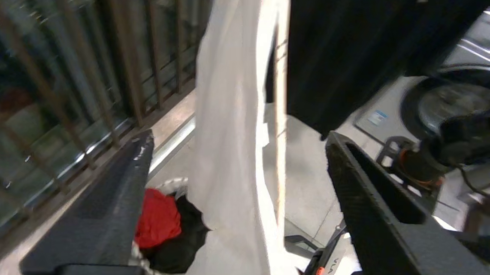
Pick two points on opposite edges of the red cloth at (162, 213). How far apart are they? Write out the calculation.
Real span ≈ 17.4 cm
Endpoints: (154, 246), (167, 196)
Span in pixels = √((167 - 154)² + (246 - 196)²) = 52 px
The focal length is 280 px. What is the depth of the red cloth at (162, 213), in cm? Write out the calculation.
Distance from the camera = focal length × real span / span in pixels = 280 × 17.4 / 52 = 93.7 cm
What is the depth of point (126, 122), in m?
1.155
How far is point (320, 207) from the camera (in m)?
1.363
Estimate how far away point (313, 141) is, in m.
1.552
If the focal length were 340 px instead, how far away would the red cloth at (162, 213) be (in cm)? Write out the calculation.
Distance from the camera = focal length × real span / span in pixels = 340 × 17.4 / 52 = 113.8 cm
